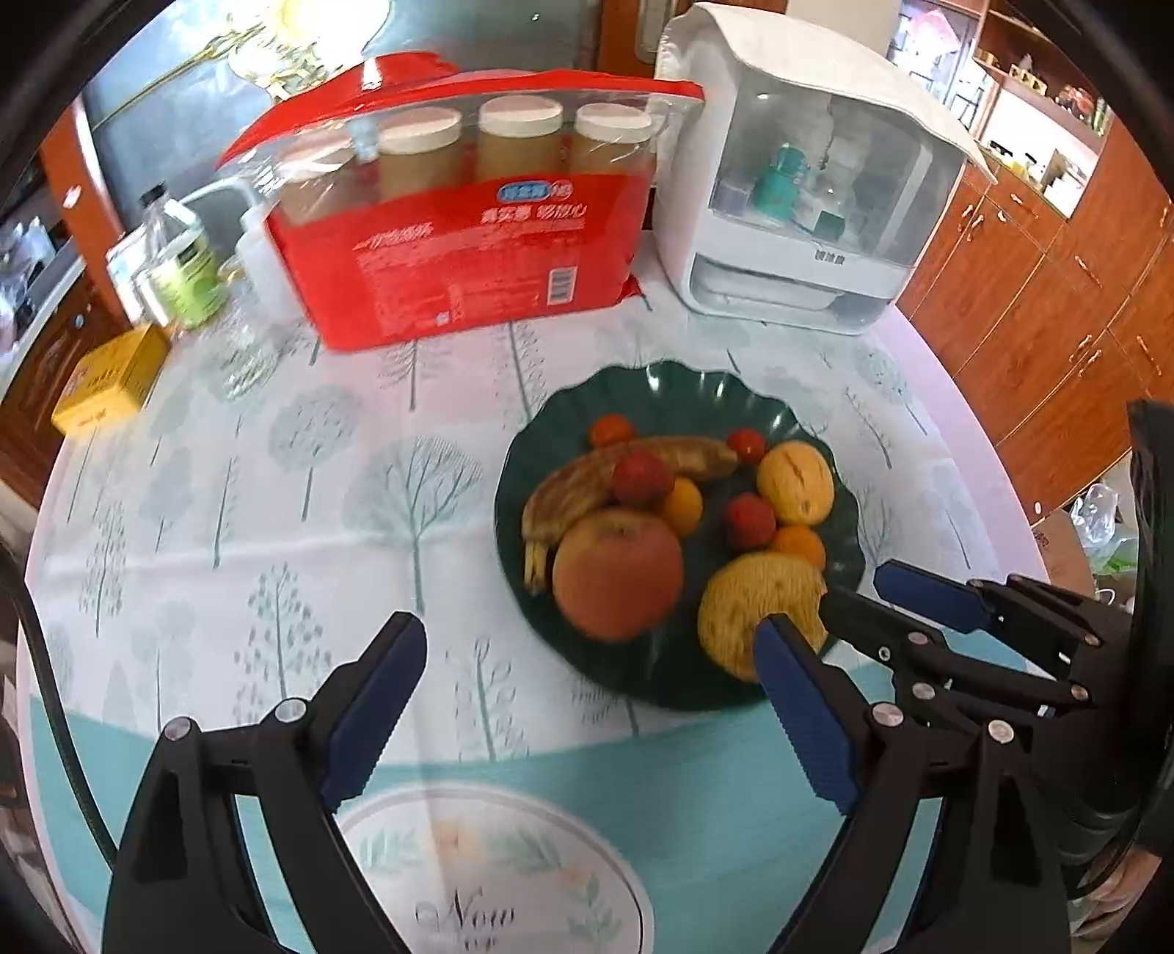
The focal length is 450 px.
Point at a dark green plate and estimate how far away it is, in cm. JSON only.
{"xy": [666, 667], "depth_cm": 22.7}
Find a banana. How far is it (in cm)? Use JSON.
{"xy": [577, 488], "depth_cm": 25.0}
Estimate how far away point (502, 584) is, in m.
0.257
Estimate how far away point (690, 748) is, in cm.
21.9
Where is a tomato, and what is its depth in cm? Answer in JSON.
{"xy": [613, 428], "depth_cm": 28.2}
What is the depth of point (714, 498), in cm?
28.4
